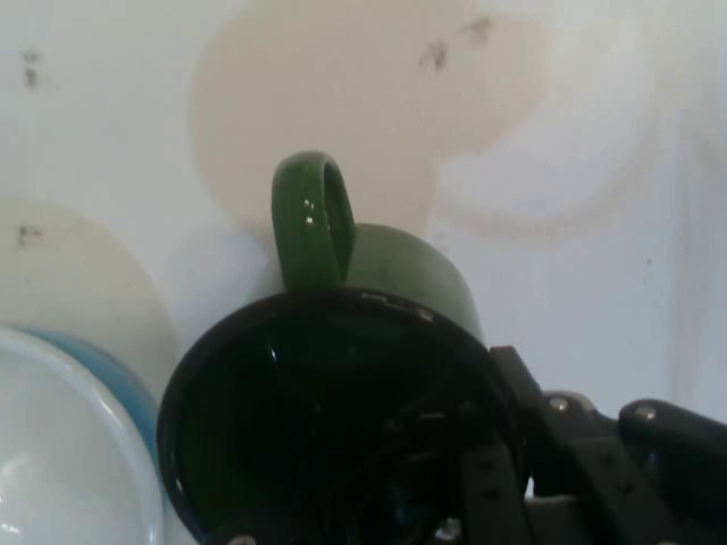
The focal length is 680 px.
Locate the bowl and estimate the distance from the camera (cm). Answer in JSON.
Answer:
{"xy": [63, 455], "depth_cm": 28.6}

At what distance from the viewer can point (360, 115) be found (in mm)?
275

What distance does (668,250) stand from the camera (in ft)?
0.90

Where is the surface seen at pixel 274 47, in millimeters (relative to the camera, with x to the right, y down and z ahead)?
(-36, -89, 273)

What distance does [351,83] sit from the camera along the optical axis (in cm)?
27.3

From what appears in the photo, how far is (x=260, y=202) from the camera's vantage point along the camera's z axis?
28.2cm

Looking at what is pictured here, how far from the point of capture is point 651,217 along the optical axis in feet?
0.90

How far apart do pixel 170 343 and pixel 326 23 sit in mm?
147

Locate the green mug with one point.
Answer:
[398,274]

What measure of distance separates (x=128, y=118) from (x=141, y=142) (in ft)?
0.04

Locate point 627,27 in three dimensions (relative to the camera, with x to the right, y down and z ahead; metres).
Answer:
(0.100, -0.093, 0.264)

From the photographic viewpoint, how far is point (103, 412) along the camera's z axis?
0.25 meters

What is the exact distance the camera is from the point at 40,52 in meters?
0.28

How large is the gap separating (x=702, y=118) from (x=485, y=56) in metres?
0.09

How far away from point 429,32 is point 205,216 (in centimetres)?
11.6

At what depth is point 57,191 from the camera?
0.29m
